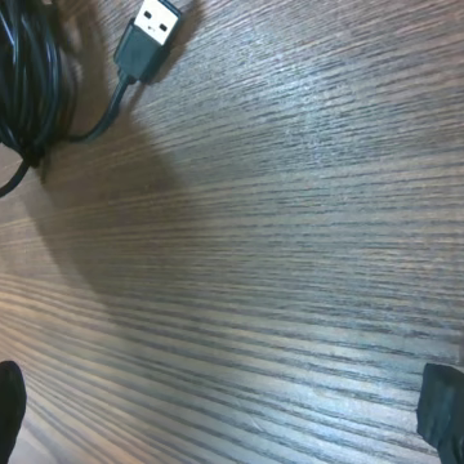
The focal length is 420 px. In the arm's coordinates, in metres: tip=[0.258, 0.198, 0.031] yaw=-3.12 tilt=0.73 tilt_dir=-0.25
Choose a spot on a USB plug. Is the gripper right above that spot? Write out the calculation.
USB plug: at (142, 52)
Spot straight below the gripper: (322, 318)
Error right in the image ≈ -0.074 m
Error up in the image ≈ 0.083 m
Image right, in the arm's axes = (cos(yaw), sin(yaw)) = (cos(-3.12), sin(-3.12)) = (-1.000, -0.022)
Image up, in the arm's axes = (-sin(yaw), cos(yaw)) = (0.022, -1.000)
Move = error right * image right + error up * image up = -0.074 * (-1.000, -0.022) + 0.083 * (0.022, -1.000) = (0.076, -0.081) m
Goal = tip + move = (0.258, 0.198) + (0.076, -0.081) = (0.334, 0.117) m
Length of the move = sqrt(0.076^2 + (-0.081)^2) = 0.111 m
Lined up (within 0.02 m)? 0.111 >= 0.02, so no
